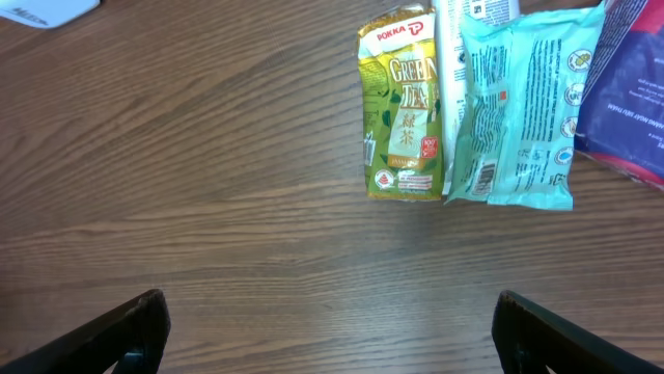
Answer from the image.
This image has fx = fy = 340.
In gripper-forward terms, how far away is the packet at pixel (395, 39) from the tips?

162 mm

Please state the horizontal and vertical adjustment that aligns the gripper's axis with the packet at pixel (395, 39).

Right 42 mm; up 67 mm

